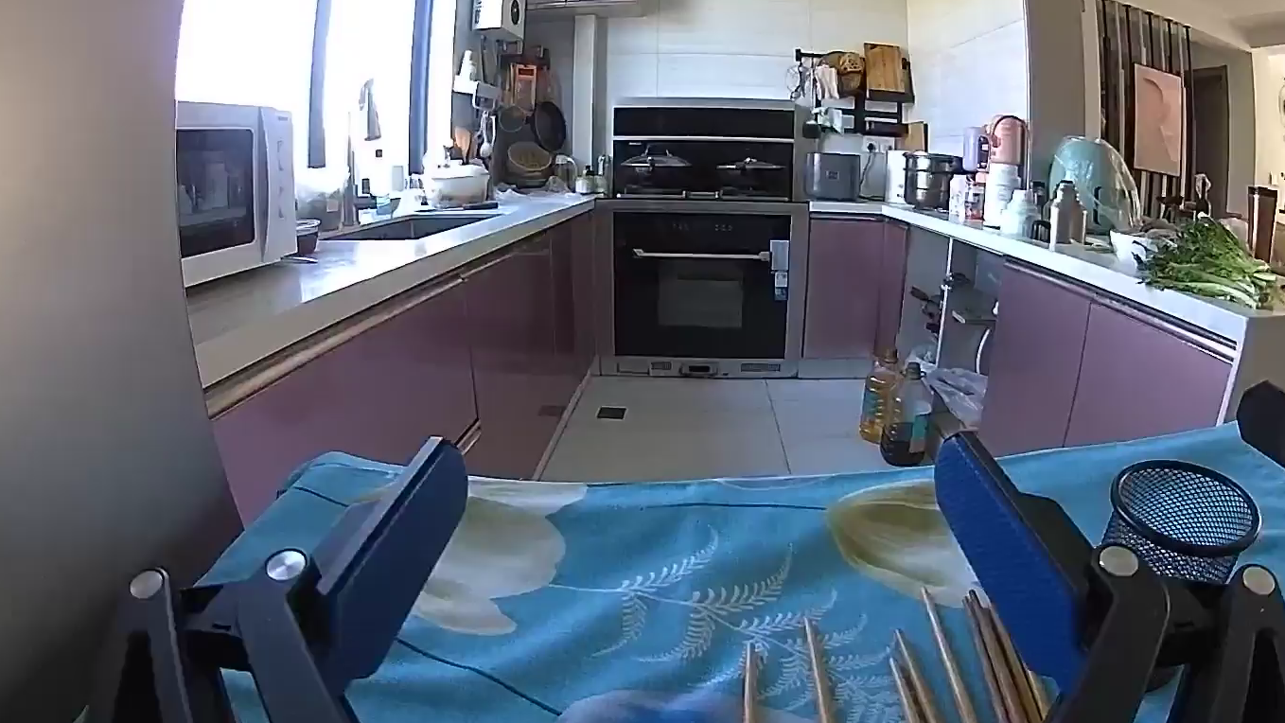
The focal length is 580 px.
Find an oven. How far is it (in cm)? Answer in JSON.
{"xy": [705, 298], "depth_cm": 255.6}
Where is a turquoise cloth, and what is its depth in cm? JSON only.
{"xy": [553, 704], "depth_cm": 20.8}
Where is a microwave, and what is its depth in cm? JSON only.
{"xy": [237, 221], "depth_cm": 64.4}
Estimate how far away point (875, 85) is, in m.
2.862
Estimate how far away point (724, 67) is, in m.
2.896
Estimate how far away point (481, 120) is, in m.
2.358
